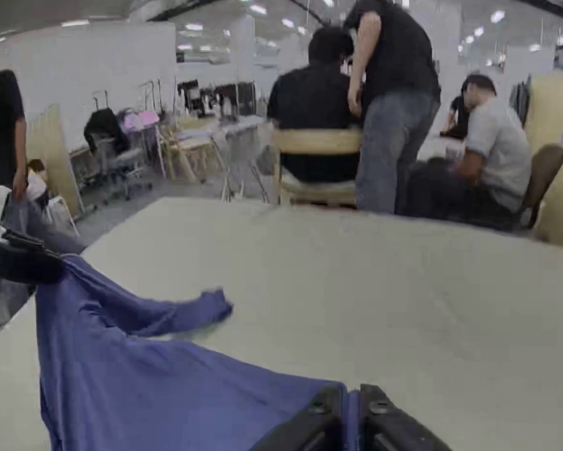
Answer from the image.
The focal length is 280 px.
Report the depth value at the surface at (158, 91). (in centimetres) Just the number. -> 471.7
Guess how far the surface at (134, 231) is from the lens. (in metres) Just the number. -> 1.004
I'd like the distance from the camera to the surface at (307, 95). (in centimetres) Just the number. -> 115.2
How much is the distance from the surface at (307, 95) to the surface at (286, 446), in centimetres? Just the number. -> 126.6
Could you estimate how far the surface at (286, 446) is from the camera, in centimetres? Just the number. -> 6.2
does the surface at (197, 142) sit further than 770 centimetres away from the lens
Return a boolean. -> false
